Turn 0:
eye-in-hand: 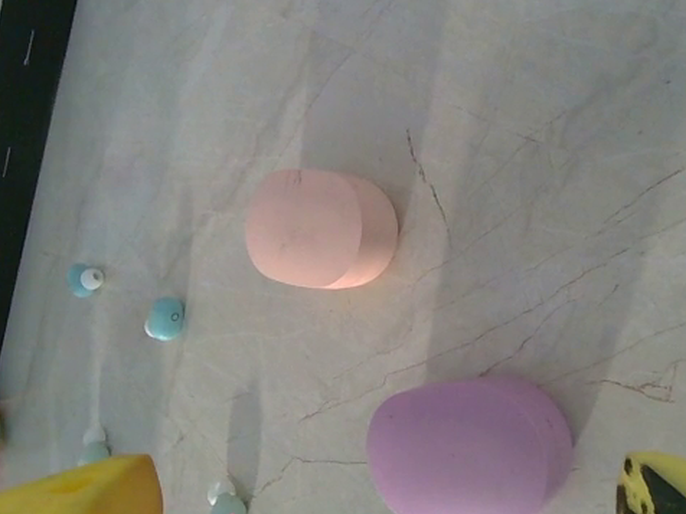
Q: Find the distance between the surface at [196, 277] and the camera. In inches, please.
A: ~11.1 inches.
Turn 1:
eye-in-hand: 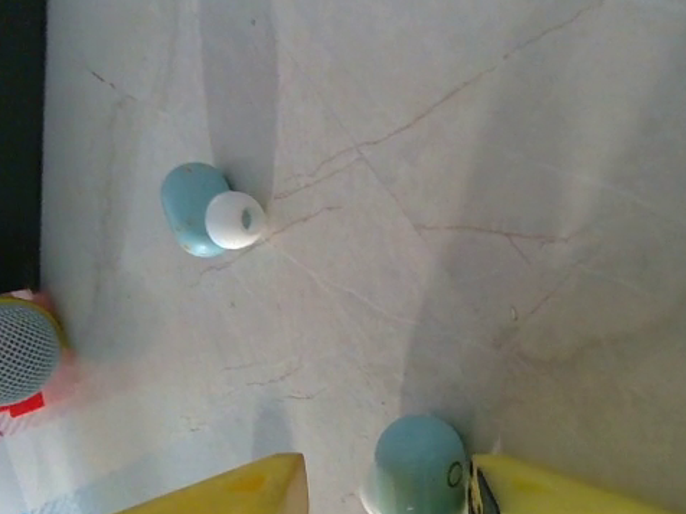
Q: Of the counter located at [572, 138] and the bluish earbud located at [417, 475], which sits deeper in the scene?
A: The bluish earbud.
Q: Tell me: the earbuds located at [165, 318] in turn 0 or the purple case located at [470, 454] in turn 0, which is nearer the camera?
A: The purple case.
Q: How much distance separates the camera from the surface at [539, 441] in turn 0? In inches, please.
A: ~5.4 inches.
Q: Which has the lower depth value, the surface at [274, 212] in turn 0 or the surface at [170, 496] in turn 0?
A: The surface at [274, 212] in turn 0.
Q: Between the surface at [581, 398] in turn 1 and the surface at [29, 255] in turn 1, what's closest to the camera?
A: The surface at [581, 398] in turn 1.
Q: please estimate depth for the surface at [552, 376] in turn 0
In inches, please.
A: ~6.3 inches.
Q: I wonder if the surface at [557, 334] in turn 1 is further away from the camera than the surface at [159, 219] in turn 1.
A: Nope.
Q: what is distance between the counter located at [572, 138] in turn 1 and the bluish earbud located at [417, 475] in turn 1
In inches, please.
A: ~2.3 inches.
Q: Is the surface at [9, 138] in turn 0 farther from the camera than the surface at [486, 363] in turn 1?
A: Yep.
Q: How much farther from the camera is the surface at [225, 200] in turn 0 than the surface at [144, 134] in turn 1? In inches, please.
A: 4.1 inches.
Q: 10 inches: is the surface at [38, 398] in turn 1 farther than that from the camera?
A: Yep.
